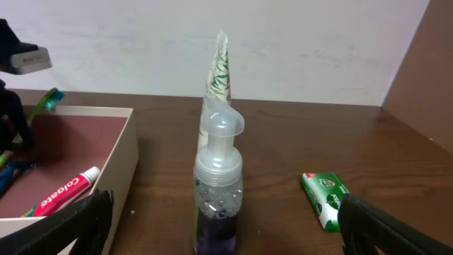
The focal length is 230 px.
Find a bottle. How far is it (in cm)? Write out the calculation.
Position in the image: (217, 171)
Edges: (194, 175), (241, 176)
Size in the image = √((241 - 194)² + (176 - 175)²) = 47 px
True size ≈ 4.1 cm
Depth = focal length × true size / size in the image = 230 × 4.1 / 47 = 20.1 cm
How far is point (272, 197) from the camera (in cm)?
33.4
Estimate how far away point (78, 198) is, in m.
0.293
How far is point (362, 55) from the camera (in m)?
0.583
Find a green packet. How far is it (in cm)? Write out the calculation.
Position in the image: (324, 188)
Edges: (313, 206), (347, 189)
Size in the image = √((347 - 313)² + (206 - 189)²) = 38 px
True size ≈ 5.4 cm
Depth = focal length × true size / size in the image = 230 × 5.4 / 38 = 32.7 cm
